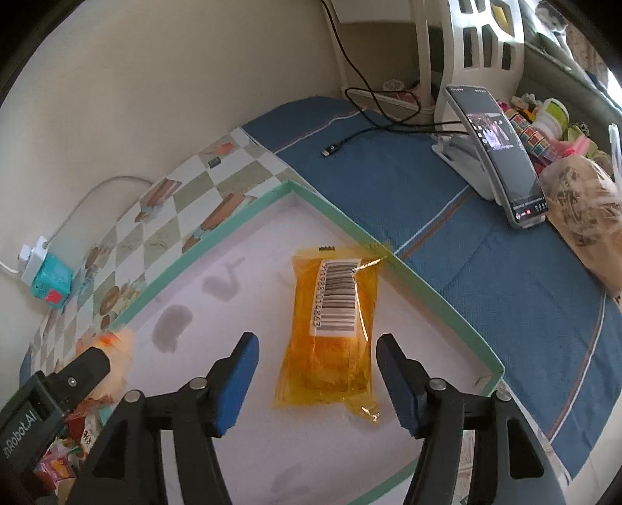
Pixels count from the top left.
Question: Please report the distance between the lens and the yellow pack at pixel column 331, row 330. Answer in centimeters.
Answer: 12.2 cm.

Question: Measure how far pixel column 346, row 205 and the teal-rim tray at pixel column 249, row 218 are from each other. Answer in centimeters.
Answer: 9.3 cm.

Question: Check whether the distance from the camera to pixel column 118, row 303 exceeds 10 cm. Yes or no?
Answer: Yes.

